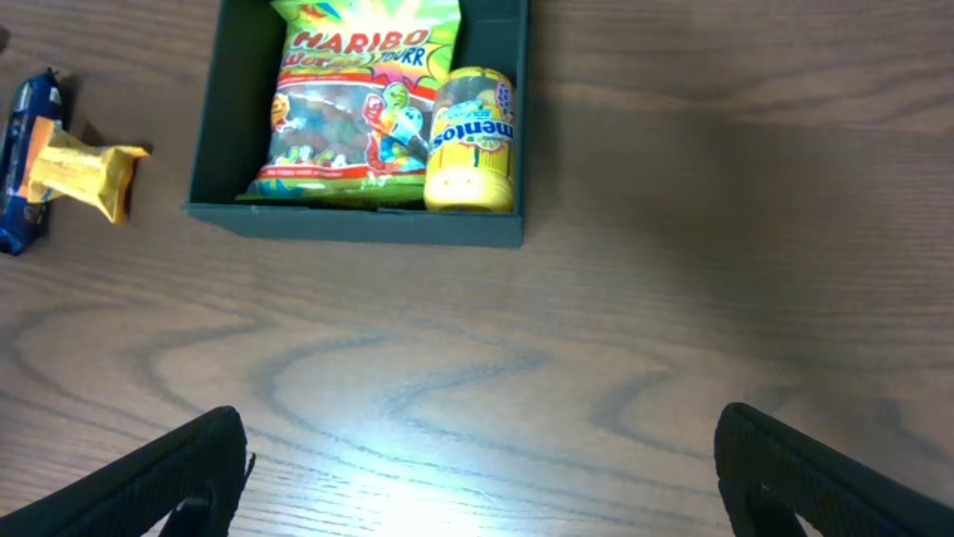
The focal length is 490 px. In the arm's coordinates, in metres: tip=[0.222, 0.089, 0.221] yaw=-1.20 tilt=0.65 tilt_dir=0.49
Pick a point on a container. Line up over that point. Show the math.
Container: at (452, 228)
Spot straight below the gripper: (506, 392)
Offset right in the image ≈ -0.031 m
Offset up in the image ≈ 0.099 m
Image right, in the arm's axes = (cos(yaw), sin(yaw)) = (cos(-1.20), sin(-1.20)) = (0.362, -0.932)
Image up, in the arm's axes = (-sin(yaw), cos(yaw)) = (0.932, 0.362)
Move = offset right × image right + offset up × image up = -0.031 × (0.362, -0.932) + 0.099 × (0.932, 0.362) = (0.081, 0.065) m
New position = tip + move = (0.222, 0.089) + (0.081, 0.065) = (0.303, 0.154) m
Distance to move = √(0.081² + 0.065²) = 0.104 m
Lined up to begin with (within 0.02 m)? 0.104 ≥ 0.02, so no
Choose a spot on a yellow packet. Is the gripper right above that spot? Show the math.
Yellow packet: at (84, 172)
Spot straight below the gripper: (506, 392)
Offset right in the image ≈ -0.303 m
Offset up in the image ≈ 0.152 m
Image right, in the arm's axes = (cos(yaw), sin(yaw)) = (cos(-1.20), sin(-1.20)) = (0.362, -0.932)
Image up, in the arm's axes = (-sin(yaw), cos(yaw)) = (0.932, 0.362)
Move = offset right × image right + offset up × image up = -0.303 × (0.362, -0.932) + 0.152 × (0.932, 0.362) = (0.032, 0.337) m
New position = tip + move = (0.222, 0.089) + (0.032, 0.337) = (0.254, 0.426) m
Distance to move = √(0.032² + 0.337²) = 0.339 m
Lined up (within 0.02 m)? 0.339 ≥ 0.02, so no
